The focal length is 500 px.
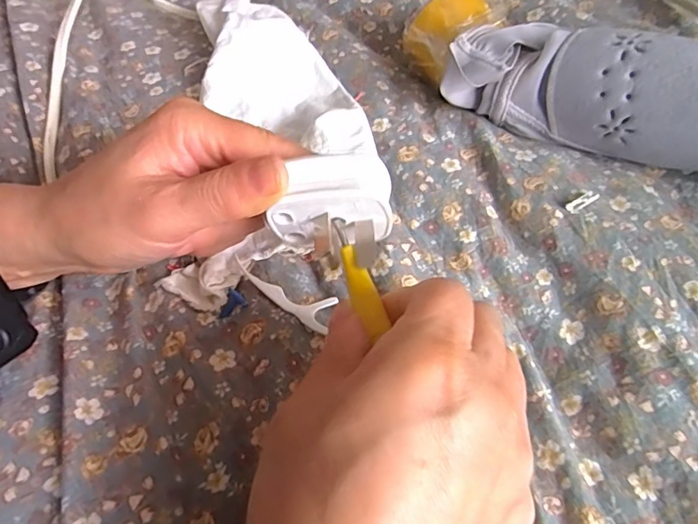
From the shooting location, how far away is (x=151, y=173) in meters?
0.204

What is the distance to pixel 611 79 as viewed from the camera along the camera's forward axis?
276mm

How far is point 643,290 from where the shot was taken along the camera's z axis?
0.801 ft

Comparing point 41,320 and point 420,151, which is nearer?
point 41,320

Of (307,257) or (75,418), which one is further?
(307,257)

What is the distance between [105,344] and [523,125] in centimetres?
27.2

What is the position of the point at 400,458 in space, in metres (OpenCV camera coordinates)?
(0.013, 0.050, 0.127)

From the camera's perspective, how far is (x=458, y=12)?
0.323 metres

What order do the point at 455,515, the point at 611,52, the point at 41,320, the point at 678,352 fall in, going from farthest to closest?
1. the point at 611,52
2. the point at 41,320
3. the point at 678,352
4. the point at 455,515

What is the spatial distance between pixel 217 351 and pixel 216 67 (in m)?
0.196

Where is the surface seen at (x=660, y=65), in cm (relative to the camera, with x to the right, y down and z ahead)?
(16.6, -10.5, 26.6)

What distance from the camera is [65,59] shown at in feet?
1.187

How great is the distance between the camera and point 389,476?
0.125 meters

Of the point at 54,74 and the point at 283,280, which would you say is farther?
the point at 54,74

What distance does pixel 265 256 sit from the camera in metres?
0.268

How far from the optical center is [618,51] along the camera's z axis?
10.88 inches

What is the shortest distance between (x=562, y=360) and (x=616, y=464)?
0.050 meters

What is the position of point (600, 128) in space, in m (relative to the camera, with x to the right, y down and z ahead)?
(0.146, -0.078, 0.290)

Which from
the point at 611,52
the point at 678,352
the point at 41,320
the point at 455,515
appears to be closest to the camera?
the point at 455,515

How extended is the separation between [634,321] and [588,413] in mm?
50

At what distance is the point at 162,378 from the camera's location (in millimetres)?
230

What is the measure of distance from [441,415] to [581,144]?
245mm

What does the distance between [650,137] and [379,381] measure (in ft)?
0.785
